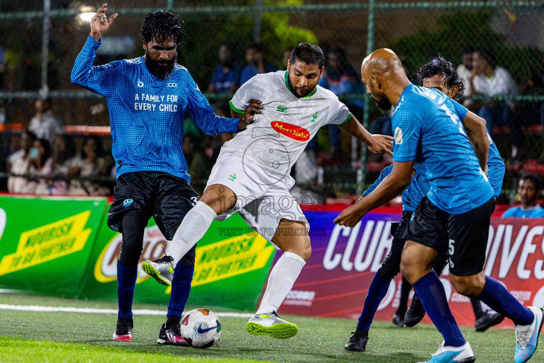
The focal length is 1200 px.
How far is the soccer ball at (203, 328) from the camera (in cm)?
849.2
